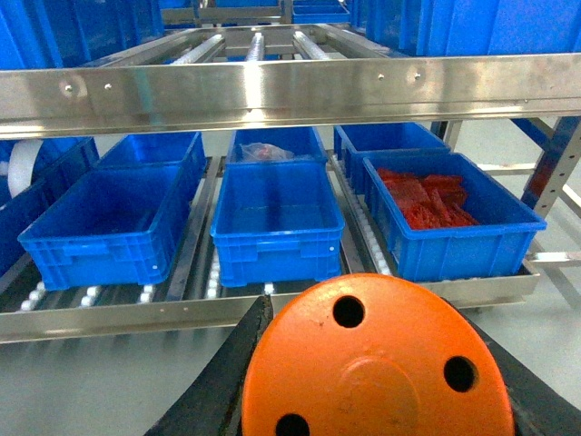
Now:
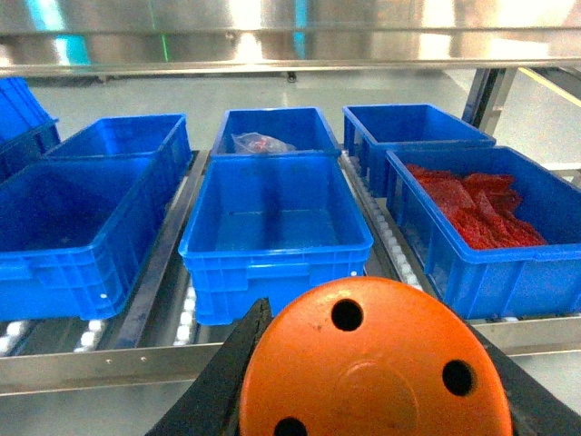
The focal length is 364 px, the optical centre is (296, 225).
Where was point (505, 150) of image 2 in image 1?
[457, 156]
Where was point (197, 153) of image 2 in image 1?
[211, 158]
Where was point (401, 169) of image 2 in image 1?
[372, 172]
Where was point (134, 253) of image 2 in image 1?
[173, 238]
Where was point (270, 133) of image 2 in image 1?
[272, 142]
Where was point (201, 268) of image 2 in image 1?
[226, 245]
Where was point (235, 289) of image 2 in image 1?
[249, 259]
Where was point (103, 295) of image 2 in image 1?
[155, 266]
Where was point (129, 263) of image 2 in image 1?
[170, 245]
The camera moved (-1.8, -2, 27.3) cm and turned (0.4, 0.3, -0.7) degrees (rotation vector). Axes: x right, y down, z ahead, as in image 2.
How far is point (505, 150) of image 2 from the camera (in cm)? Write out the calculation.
In image 1: (457, 156)
Lens distortion: small
With the camera's turn undone = (457, 156) rotated by (-0.4, -0.3, 0.7) degrees = (455, 161)
Parallax in x = 455 - 505 = -50 px
Pixels from centre = 455 - 296 = 159 px
Depth = (focal length * move right - pixels from centre * move ahead) / parallax = (364 * (-1.8) - 159 * 27.3) / (-50) = (-655.2 - 4340.7) / (-50) = -4995.9 / (-50) = 99.9 cm
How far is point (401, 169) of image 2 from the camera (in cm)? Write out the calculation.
In image 1: (372, 172)
Lens distortion: small
With the camera's turn undone = (372, 172) rotated by (-0.4, -0.3, 0.7) degrees = (371, 176)
Parallax in x = 371 - 401 = -30 px
Pixels from centre = 371 - 296 = 75 px
Depth = (focal length * move right - pixels from centre * move ahead) / parallax = (364 * (-1.8) - 75 * 27.3) / (-30) = (-655.2 - 2047.5) / (-30) = -2702.7 / (-30) = 90.1 cm
